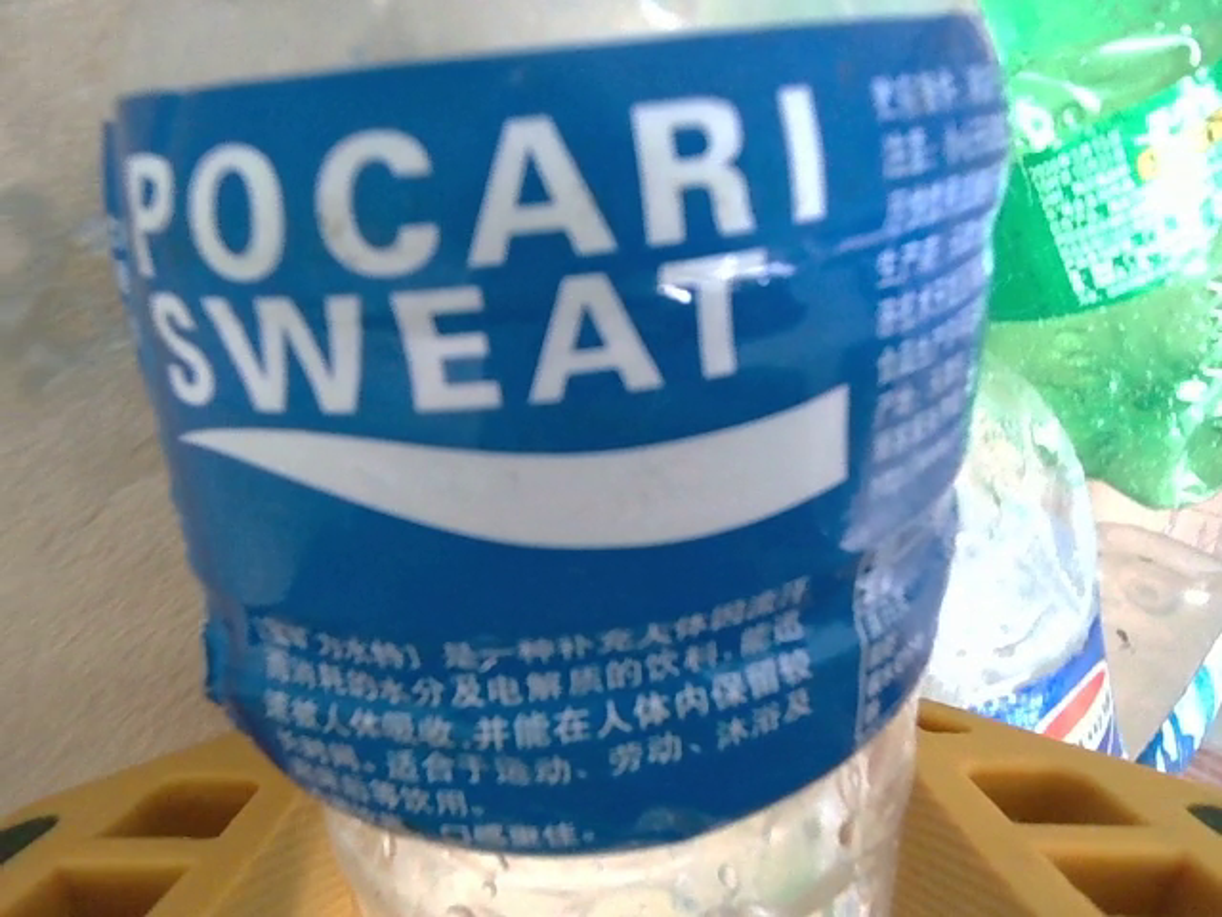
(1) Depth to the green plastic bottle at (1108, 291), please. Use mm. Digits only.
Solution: 106
